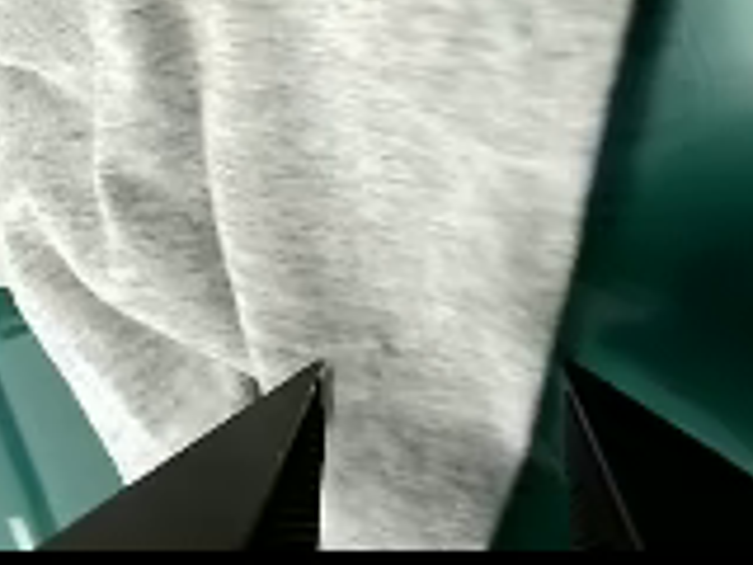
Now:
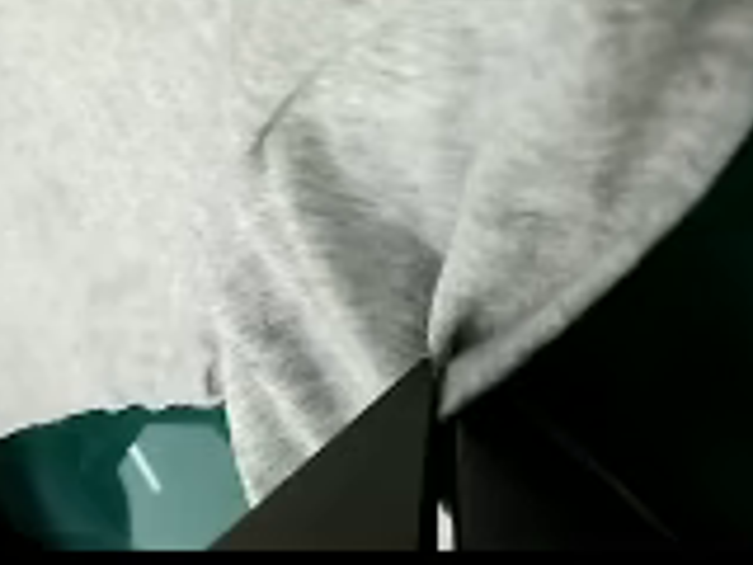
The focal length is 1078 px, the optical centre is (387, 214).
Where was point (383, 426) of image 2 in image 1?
on the gripper
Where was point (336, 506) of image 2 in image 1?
on the gripper
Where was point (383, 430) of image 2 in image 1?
on the gripper
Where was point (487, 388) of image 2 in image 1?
on the gripper
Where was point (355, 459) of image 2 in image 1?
on the gripper
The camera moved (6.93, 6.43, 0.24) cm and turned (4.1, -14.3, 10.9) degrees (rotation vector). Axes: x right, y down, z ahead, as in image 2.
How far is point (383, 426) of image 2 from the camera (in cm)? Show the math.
Match in image 1: it moves with the camera, so can't triangulate
Depth by eye ≈ 13.7 cm
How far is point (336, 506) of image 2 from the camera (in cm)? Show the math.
Match in image 1: it moves with the camera, so can't triangulate
Depth by eye ≈ 11.7 cm
